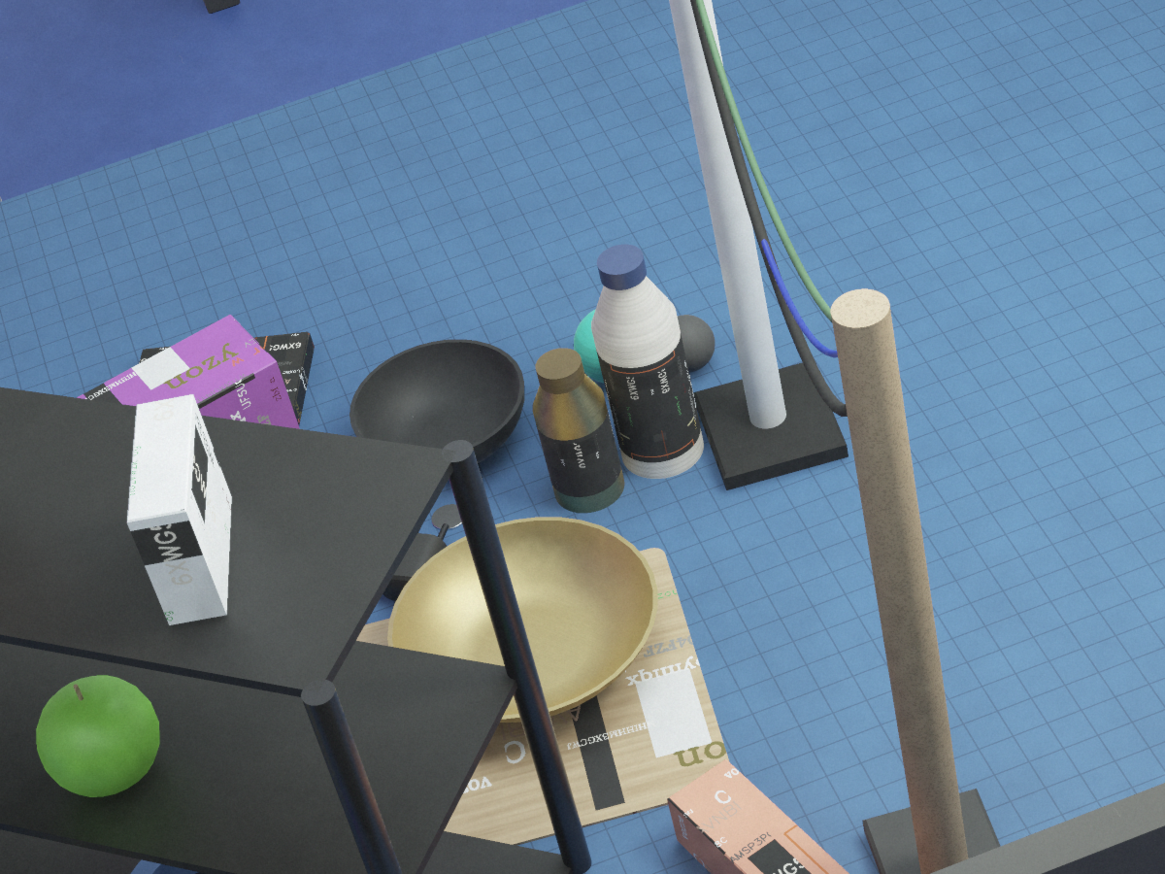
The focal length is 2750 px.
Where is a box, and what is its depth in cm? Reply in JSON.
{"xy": [180, 510], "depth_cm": 127.7}
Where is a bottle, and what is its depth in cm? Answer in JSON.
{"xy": [576, 434], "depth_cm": 177.0}
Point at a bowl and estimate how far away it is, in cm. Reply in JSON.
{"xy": [442, 397], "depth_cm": 191.8}
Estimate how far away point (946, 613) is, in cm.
169.3
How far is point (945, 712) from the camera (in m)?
1.436
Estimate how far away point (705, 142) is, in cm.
166.7
